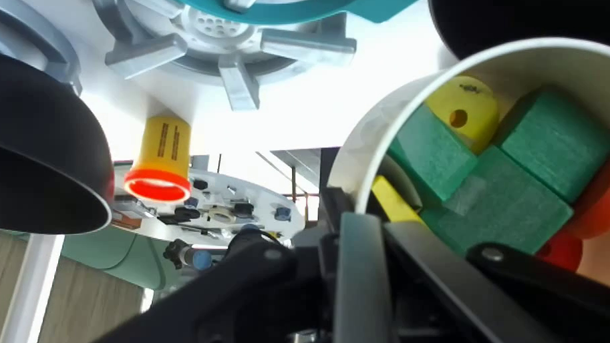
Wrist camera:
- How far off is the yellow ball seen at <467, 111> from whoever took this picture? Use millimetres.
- It's about 193 mm away.
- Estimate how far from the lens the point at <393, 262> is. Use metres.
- Roughly 0.141 m from the viewpoint.
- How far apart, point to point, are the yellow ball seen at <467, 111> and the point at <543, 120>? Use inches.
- About 1.0 in, straight-line.
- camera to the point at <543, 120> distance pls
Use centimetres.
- Roughly 18.4 cm from the viewpoint.
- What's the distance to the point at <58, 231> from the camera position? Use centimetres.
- The camera is 34.7 cm from the point at <58, 231>.
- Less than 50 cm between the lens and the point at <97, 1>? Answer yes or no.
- Yes.
